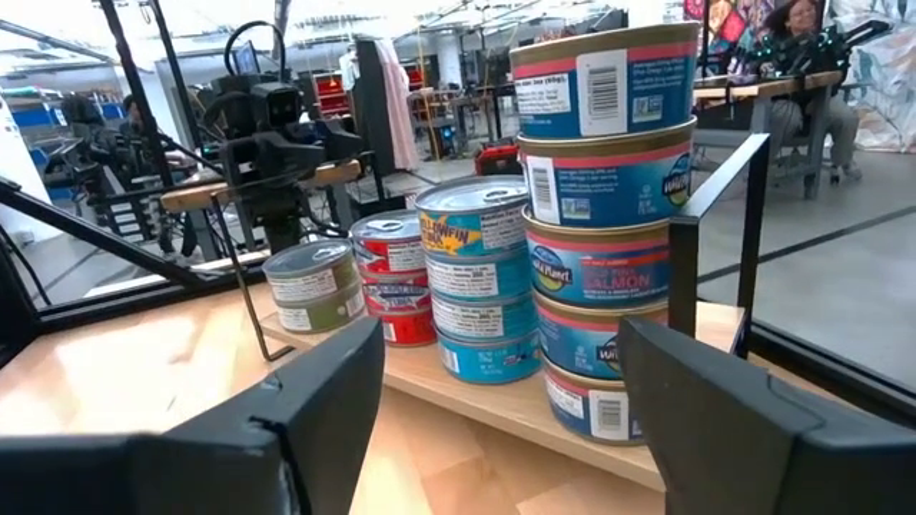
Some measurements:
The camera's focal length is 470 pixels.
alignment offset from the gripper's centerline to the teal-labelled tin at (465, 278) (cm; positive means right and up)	(-0.4, -6.0)
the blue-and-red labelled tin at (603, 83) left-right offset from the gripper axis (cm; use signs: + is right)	+5.2
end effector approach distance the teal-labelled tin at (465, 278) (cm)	17.3
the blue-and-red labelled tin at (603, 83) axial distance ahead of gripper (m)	0.114
